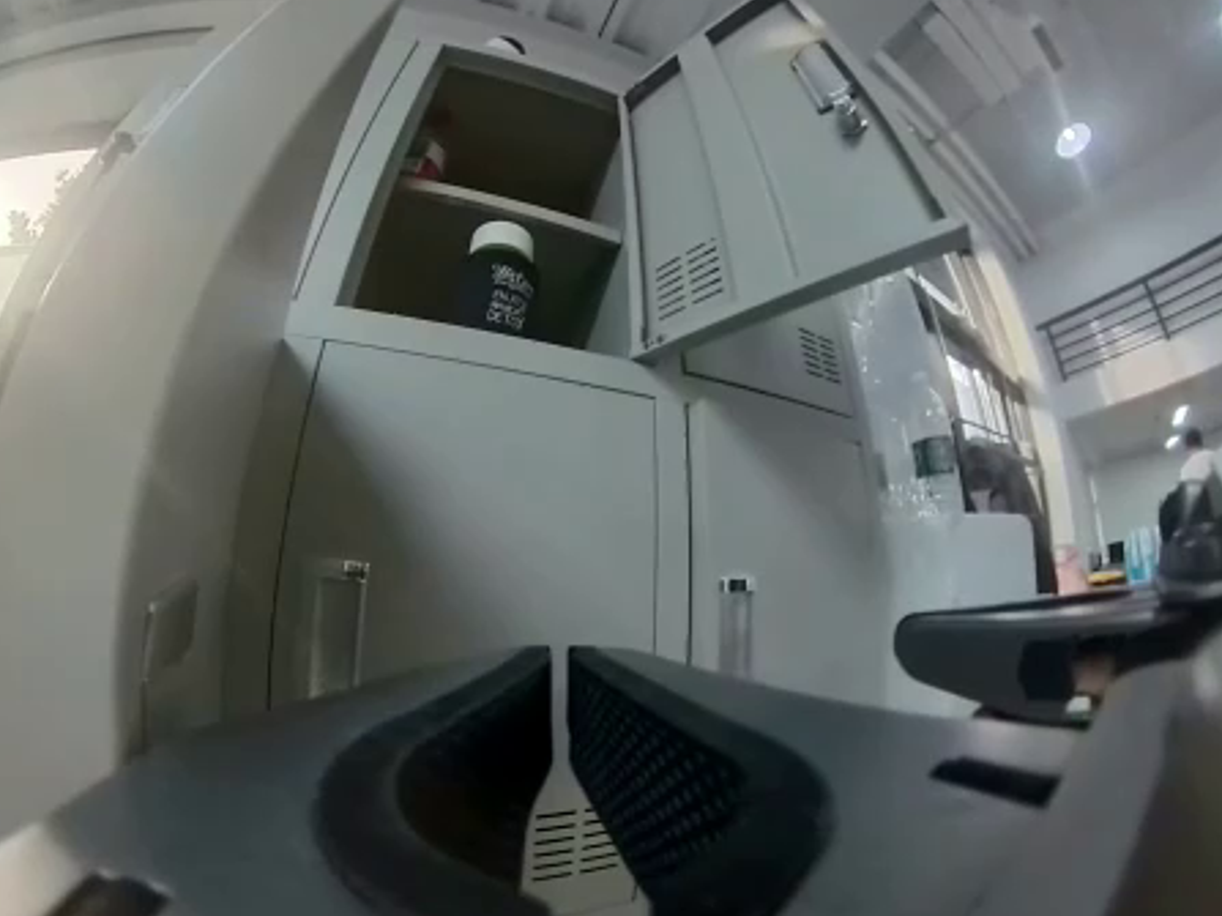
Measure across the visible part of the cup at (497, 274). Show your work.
Real size ≈ 6.9 cm
Edge pixels: (462, 266), (534, 284)
Apparent size = √((534 - 462)² + (284 - 266)²) = 74 px
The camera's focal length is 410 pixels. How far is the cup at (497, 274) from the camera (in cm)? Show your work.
Distance = focal length · real size / apparent size = 410 · 6.9 / 74 = 38.2 cm
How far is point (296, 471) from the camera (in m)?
0.239
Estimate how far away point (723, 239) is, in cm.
30.6
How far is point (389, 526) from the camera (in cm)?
24.9
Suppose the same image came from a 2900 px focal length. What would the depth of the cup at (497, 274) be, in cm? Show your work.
Distance = focal length · real size / apparent size = 2900 · 6.9 / 74 = 270.4 cm
